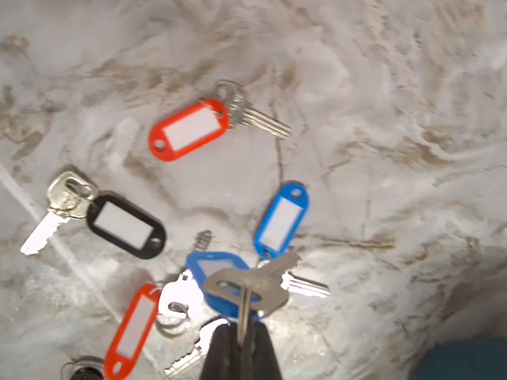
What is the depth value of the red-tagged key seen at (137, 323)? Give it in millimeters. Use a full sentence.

The camera sees the red-tagged key seen at (137, 323) at a depth of 203 millimeters.

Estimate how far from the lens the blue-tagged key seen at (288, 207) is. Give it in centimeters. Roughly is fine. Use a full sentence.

The range from the camera to the blue-tagged key seen at (288, 207) is 22 centimeters.

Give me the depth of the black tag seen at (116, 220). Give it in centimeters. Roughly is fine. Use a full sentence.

Looking through the camera, the black tag seen at (116, 220) is about 20 centimeters away.

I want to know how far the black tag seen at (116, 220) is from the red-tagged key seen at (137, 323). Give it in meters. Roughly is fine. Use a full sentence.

Going straight from the black tag seen at (116, 220) to the red-tagged key seen at (137, 323) covers 0.06 meters.

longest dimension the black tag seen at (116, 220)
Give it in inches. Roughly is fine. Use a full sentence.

In real life, the black tag seen at (116, 220) is about 2 inches long.

